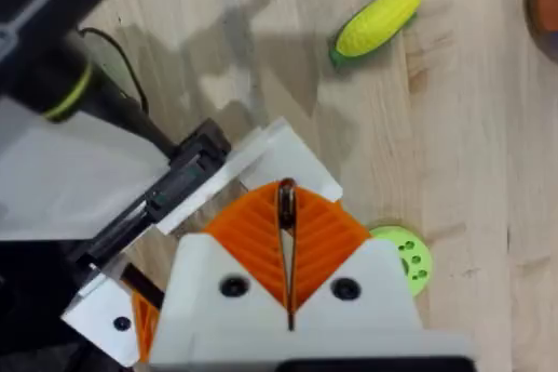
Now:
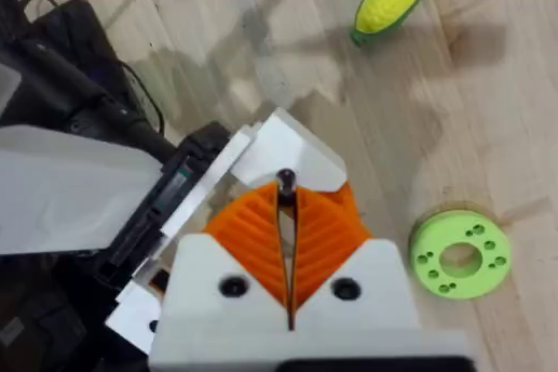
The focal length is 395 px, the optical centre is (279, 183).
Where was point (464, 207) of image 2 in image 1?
[399, 224]
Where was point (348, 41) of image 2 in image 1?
[322, 54]
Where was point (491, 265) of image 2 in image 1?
[414, 277]
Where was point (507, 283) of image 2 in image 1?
[424, 293]
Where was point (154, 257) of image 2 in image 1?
[123, 251]
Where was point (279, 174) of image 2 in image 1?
[282, 182]
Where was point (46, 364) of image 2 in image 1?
out of view
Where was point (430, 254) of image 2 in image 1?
hidden
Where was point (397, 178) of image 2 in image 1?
[346, 192]
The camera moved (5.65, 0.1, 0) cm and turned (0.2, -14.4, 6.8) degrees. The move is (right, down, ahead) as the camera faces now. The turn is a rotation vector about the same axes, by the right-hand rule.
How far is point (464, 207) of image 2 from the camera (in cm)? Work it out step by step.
Match in image 1: (399, 224)
Lens distortion: small
With the camera's turn undone = (399, 224) rotated by (-0.2, 14.4, -6.8) degrees = (524, 208)
Disparity in x = 524 - 464 = 60 px
Pixels from centre = 524 - 279 = 245 px
Depth = (focal length * move right - pixels from centre * move ahead) / disparity = (395 * 5.65 - 245 * 0) / 60 = (2231.75 - 0) / 60 = 2231.75 / 60 = 37.2 cm
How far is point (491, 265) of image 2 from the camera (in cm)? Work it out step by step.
Match in image 1: (414, 277)
Lens distortion: small
With the camera's turn undone = (414, 277) rotated by (-0.2, 14.4, -6.8) degrees = (551, 266)
Disparity in x = 551 - 491 = 60 px
Pixels from centre = 551 - 279 = 272 px
Depth = (focal length * move right - pixels from centre * move ahead) / disparity = (395 * 5.65 - 272 * 0) / 60 = (2231.75 - 0) / 60 = 2231.75 / 60 = 37.2 cm
